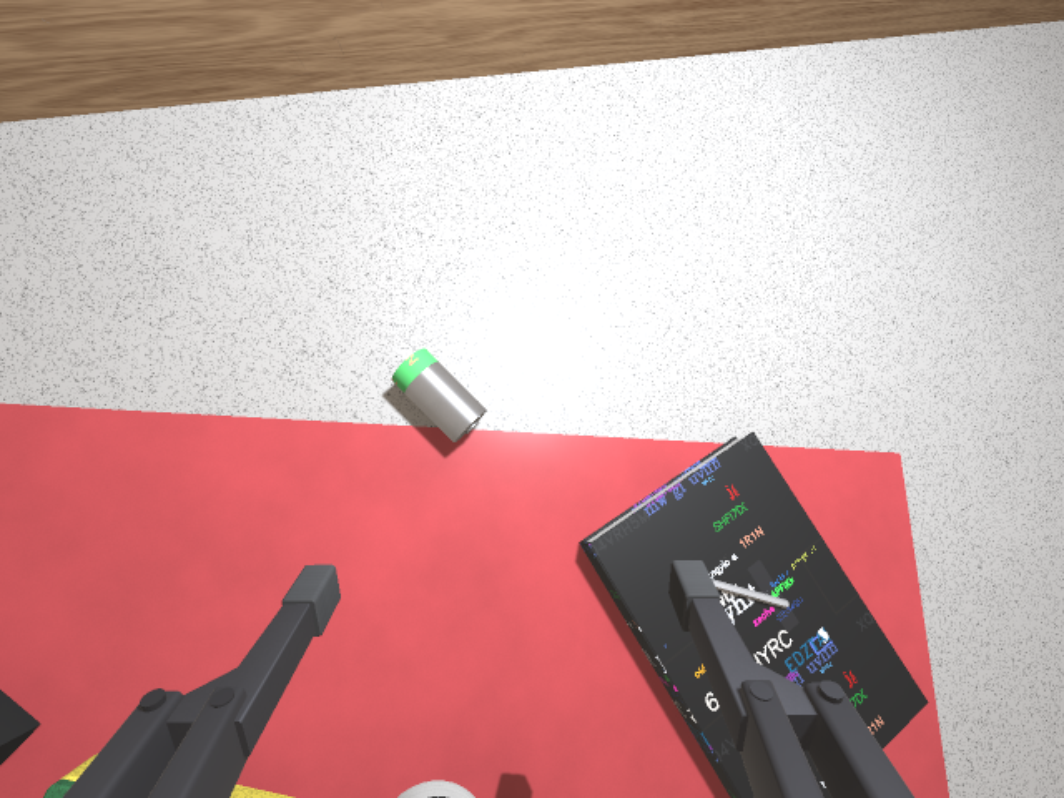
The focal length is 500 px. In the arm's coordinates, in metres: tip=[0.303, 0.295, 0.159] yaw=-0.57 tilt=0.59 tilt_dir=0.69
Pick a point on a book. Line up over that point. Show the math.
Book: pixel (760, 557)
Going straight down, the gripper lands at: (472, 550)
Error right in the picture ≈ 0.165 m
Error up in the picture ≈ -0.008 m
Picture right, in the arm's axes = (cos(yaw), sin(yaw)) = (cos(-0.57), sin(-0.57)) = (0.842, -0.540)
Picture up, in the arm's axes = (-sin(yaw), cos(yaw)) = (0.540, 0.842)
Move = error right * picture right + error up * picture up = 0.165 * (0.842, -0.540) + (-0.008) * (0.540, 0.842) = (0.135, -0.096) m
Target = tip + move = (0.303, 0.295) + (0.135, -0.096) = (0.438, 0.199) m
Length of the move = sqrt(0.135^2 + (-0.096)^2) = 0.166 m
Lined up before moving (within 0.02 m)? 0.166 >= 0.02, so no
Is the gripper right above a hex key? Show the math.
Hex key: pixel (750, 594)
Going straight down, the gripper lands at: (472, 550)
Error right in the picture ≈ 0.154 m
Error up in the picture ≈ -0.027 m
Picture right, in the arm's axes = (cos(yaw), sin(yaw)) = (cos(-0.57), sin(-0.57)) = (0.842, -0.540)
Picture up, in the arm's axes = (-sin(yaw), cos(yaw)) = (0.540, 0.842)
Move = error right * picture right + error up * picture up = 0.154 * (0.842, -0.540) + (-0.027) * (0.540, 0.842) = (0.115, -0.106) m
Target = tip + move = (0.303, 0.295) + (0.115, -0.106) = (0.418, 0.189) m
Length of the move = sqrt(0.115^2 + (-0.106)^2) = 0.156 m
Lined up (within 0.02 m)? 0.156 >= 0.02, so no
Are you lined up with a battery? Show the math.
Battery: pixel (438, 394)
Going straight down, the gripper lands at: (472, 550)
Error right in the picture ≈ -0.021 m
Error up in the picture ≈ 0.083 m
Picture right, in the arm's axes = (cos(yaw), sin(yaw)) = (cos(-0.57), sin(-0.57)) = (0.842, -0.540)
Picture up, in the arm's axes = (-sin(yaw), cos(yaw)) = (0.540, 0.842)
Move = error right * picture right + error up * picture up = -0.021 * (0.842, -0.540) + 0.083 * (0.540, 0.842) = (0.027, 0.081) m
Target = tip + move = (0.303, 0.295) + (0.027, 0.081) = (0.330, 0.376) m
Length of the move = sqrt(0.027^2 + 0.081^2) = 0.085 m
Lined up (within 0.02 m)? 0.085 >= 0.02, so no
